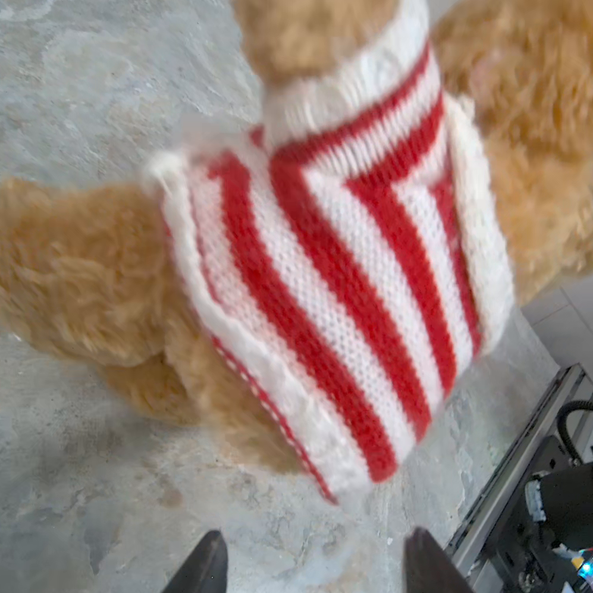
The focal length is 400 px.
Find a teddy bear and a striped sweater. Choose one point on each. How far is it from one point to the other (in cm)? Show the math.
Teddy bear: pixel (284, 287), depth ≈ 9.3 cm
Striped sweater: pixel (340, 255), depth ≈ 9.4 cm
Difference in the image plane ≈ 1.5 cm
Depth difference = 9.4 − 9.3 = 0.1 cm
Total distance = √(difference in the image plane² + depth difference²) = √(1.5² + 0.1²) = 1.5 cm
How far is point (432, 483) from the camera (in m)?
0.332
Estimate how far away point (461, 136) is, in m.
0.107
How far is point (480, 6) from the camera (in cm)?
12.4
